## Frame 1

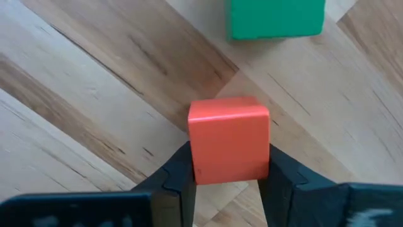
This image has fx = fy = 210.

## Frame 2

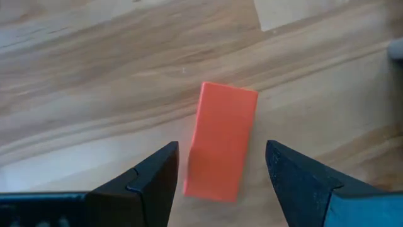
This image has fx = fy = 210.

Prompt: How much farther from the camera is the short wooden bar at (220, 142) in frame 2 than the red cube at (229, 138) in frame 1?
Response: 23 mm

